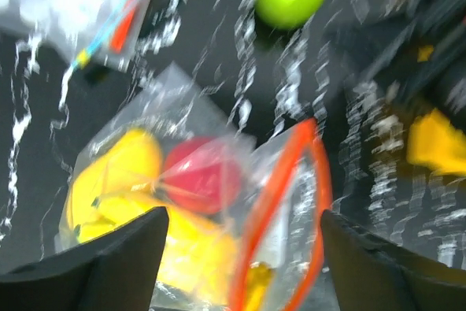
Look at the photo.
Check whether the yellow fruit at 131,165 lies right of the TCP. No
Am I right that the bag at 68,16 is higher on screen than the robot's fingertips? Yes
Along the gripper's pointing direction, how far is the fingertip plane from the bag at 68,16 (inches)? 9.9 inches
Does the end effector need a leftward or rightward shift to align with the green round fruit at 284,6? Right
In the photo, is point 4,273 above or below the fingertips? Below
